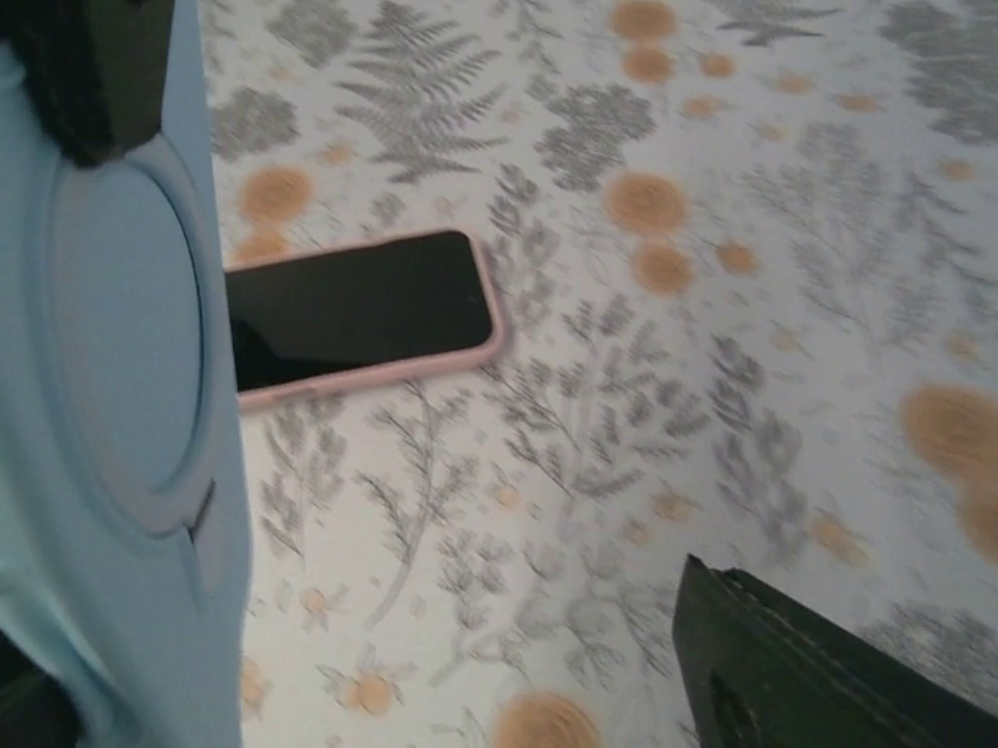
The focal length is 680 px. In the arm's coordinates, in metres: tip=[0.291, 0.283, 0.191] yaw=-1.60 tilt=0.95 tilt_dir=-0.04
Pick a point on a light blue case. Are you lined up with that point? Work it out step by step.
Light blue case: pixel (8, 276)
Going straight down, the gripper lands at: (433, 700)
Offset right in the picture ≈ -0.039 m
Offset up in the picture ≈ 0.020 m
Picture right, in the arm's axes = (cos(yaw), sin(yaw)) = (cos(-1.60), sin(-1.60)) = (-0.029, -1.000)
Picture up, in the arm's axes = (-sin(yaw), cos(yaw)) = (1.000, -0.029)
Move = offset right × picture right + offset up × picture up = -0.039 × (-0.029, -1.000) + 0.020 × (1.000, -0.029) = (0.021, 0.038) m
Goal = tip + move = (0.291, 0.283) + (0.021, 0.038) = (0.312, 0.321) m
Distance to move = √(0.021² + 0.038²) = 0.043 m
Lined up (within 0.02 m)? 0.043 ≥ 0.02, so no
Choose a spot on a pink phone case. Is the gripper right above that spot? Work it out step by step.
Pink phone case: pixel (457, 360)
Going straight down, the gripper lands at: (433, 700)
Offset right in the picture ≈ 0.011 m
Offset up in the picture ≈ 0.137 m
Picture right, in the arm's axes = (cos(yaw), sin(yaw)) = (cos(-1.60), sin(-1.60)) = (-0.029, -1.000)
Picture up, in the arm's axes = (-sin(yaw), cos(yaw)) = (1.000, -0.029)
Move = offset right × picture right + offset up × picture up = 0.011 × (-0.029, -1.000) + 0.137 × (1.000, -0.029) = (0.137, -0.015) m
Goal = tip + move = (0.291, 0.283) + (0.137, -0.015) = (0.428, 0.268) m
Distance to move = √(0.137² + (-0.015)²) = 0.138 m
Lined up (within 0.02 m)? 0.138 ≥ 0.02, so no
